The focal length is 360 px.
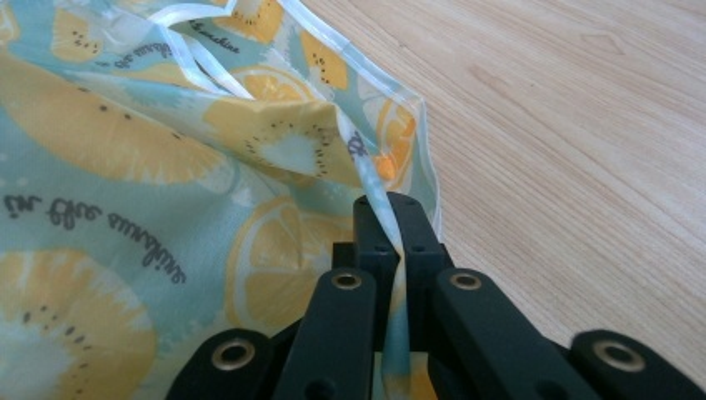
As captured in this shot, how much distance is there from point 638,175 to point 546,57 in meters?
0.070

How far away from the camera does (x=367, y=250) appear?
0.263 ft

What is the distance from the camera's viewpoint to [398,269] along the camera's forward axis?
3.15 inches

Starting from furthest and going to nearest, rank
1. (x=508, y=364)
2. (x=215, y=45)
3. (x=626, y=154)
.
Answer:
(x=215, y=45) > (x=626, y=154) > (x=508, y=364)

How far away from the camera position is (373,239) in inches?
3.34

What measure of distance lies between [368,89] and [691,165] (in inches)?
5.38

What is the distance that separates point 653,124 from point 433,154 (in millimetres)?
98

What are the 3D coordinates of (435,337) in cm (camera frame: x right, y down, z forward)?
(1.7, 2.8, 7.3)

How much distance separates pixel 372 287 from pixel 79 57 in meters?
0.180

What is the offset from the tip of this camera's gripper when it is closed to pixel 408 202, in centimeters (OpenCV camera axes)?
(0.7, -0.6, -1.0)

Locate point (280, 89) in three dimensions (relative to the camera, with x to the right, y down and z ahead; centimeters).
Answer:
(-3.3, -5.0, 16.5)

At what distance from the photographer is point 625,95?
0.163 meters

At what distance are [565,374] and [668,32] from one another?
0.213 metres

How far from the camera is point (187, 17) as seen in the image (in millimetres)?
170

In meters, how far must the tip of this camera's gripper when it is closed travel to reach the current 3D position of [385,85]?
0.078

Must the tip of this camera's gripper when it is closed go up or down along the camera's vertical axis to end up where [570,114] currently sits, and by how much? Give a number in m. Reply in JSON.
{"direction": "up", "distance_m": 0.044}

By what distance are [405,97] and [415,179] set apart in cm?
4.6

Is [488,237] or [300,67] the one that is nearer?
[488,237]

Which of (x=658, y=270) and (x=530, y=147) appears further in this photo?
(x=530, y=147)

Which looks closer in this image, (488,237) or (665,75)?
(488,237)

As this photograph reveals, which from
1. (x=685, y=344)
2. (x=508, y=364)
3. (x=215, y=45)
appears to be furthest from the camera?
(x=215, y=45)

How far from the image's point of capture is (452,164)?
15.0 cm

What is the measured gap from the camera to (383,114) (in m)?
0.154

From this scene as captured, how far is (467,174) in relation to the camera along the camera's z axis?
14.8 centimetres

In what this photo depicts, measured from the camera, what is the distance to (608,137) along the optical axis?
0.505 ft

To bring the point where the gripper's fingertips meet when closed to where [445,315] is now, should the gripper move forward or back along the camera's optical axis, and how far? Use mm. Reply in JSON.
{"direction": "back", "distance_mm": 47}

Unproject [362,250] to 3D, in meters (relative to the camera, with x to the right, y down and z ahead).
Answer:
(0.002, 0.011, 0.080)
